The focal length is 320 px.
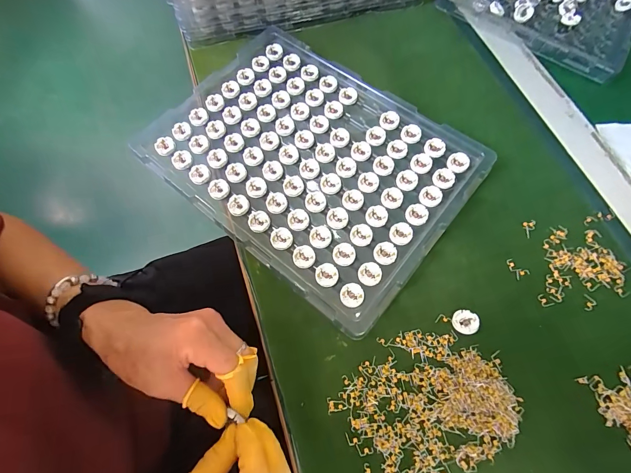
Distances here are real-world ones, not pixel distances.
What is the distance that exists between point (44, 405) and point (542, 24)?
0.704m

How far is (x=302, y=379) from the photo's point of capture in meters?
0.301

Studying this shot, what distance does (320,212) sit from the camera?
0.353 metres

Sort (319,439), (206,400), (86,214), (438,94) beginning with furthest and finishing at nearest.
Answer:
(86,214)
(438,94)
(319,439)
(206,400)

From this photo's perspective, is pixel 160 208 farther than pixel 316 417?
Yes

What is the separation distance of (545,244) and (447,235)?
9.9cm

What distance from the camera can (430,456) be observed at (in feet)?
0.900

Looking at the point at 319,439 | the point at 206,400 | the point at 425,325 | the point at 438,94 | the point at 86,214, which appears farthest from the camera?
the point at 86,214

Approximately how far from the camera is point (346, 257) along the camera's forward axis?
0.333m

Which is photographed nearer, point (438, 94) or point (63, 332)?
point (63, 332)

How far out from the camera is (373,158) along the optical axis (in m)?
0.375

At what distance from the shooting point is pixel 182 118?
1.332ft

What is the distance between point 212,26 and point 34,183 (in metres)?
1.420

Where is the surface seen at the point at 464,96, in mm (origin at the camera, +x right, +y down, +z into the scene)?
(192, -180, 415)

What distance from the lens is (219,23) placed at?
0.446m

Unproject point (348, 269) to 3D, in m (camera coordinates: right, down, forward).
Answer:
(0.033, 0.034, 0.329)

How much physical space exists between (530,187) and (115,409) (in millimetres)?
470

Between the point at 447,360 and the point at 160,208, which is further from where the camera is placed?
the point at 160,208

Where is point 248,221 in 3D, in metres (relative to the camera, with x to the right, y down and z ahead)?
(-0.073, -0.016, 0.351)

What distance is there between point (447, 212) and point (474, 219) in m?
0.035

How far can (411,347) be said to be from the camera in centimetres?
30.6

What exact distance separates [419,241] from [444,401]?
14.7 cm

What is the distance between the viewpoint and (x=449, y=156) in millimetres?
371
